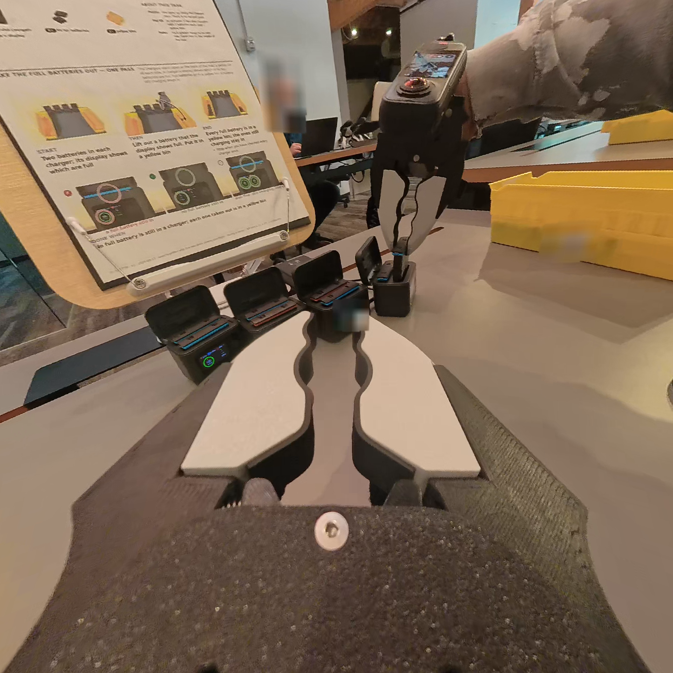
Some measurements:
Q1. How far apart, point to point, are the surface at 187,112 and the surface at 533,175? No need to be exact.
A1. 67 cm

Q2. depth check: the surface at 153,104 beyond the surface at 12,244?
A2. No

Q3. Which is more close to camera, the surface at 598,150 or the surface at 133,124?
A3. The surface at 133,124

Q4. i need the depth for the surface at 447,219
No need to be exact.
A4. 72 cm

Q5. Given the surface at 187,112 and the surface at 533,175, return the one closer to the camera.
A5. The surface at 187,112

